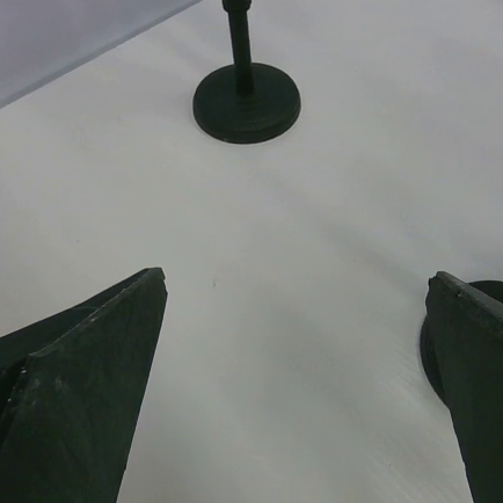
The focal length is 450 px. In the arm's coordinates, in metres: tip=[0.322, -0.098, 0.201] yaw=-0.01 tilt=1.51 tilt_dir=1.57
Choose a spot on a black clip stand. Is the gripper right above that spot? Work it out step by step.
Black clip stand: pixel (246, 102)
Going straight down, the gripper lands at: (306, 422)
Error right in the image ≈ -0.056 m
Error up in the image ≈ 0.291 m
Image right, in the arm's axes = (cos(yaw), sin(yaw)) = (cos(-0.01), sin(-0.01)) = (1.000, -0.010)
Image up, in the arm's axes = (-sin(yaw), cos(yaw)) = (0.010, 1.000)
Move = error right * image right + error up * image up = -0.056 * (1.000, -0.010) + 0.291 * (0.010, 1.000) = (-0.053, 0.292) m
New position = tip + move = (0.322, -0.098) + (-0.053, 0.292) = (0.269, 0.194) m
Length of the move = sqrt((-0.053)^2 + 0.292^2) = 0.297 m
Lined up (within 0.02 m)? 0.297 >= 0.02, so no
